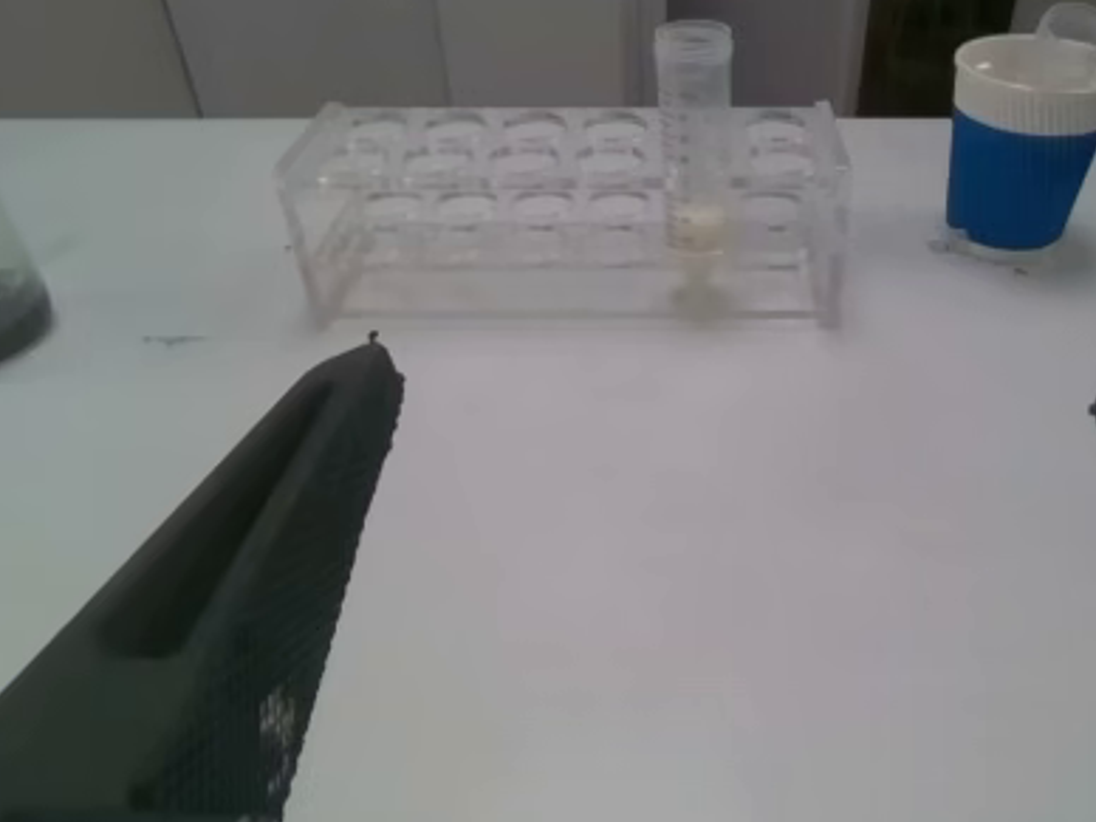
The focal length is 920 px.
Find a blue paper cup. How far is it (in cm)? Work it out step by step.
Location: (1026, 128)
Endpoints: (953, 132), (1088, 162)
Size in the image = √((1088 − 953)² + (162 − 132)²) = 138 px
Real size ≈ 6.3 cm
Depth = focal length × real size / size in the image = 920 × 6.3 / 138 = 42.0 cm
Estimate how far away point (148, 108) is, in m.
1.372
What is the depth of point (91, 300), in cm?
43.3
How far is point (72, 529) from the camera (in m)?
0.317
